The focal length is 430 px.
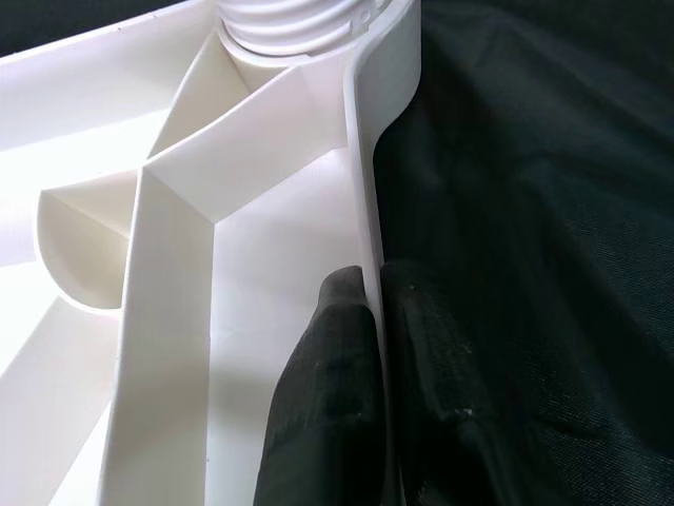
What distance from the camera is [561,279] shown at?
0.309ft

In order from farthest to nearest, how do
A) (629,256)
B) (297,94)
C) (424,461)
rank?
(297,94), (629,256), (424,461)

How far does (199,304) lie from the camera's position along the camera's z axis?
0.133 metres

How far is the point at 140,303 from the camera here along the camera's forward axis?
0.109 meters

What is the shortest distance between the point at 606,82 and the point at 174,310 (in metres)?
0.131

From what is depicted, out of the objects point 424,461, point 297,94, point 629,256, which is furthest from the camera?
point 297,94

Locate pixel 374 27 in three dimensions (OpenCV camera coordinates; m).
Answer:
(0.009, -0.062, 0.117)

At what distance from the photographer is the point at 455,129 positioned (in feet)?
0.380

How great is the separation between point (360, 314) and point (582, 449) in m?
0.054

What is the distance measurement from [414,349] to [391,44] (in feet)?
0.292

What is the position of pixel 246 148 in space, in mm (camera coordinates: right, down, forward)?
(-29, -32, 130)

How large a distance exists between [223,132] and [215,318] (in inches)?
2.24

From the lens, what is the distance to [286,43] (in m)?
0.116

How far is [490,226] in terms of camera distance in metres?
0.105

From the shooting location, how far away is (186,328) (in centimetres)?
12.4

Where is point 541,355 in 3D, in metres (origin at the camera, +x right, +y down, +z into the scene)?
(0.043, 0.022, 0.090)

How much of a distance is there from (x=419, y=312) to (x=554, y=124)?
72 mm

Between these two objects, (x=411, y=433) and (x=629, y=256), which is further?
(x=629, y=256)

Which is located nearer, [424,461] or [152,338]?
[424,461]

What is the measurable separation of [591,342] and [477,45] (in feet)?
0.285

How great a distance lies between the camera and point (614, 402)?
8.3 cm

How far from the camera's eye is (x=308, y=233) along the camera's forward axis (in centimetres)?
13.6
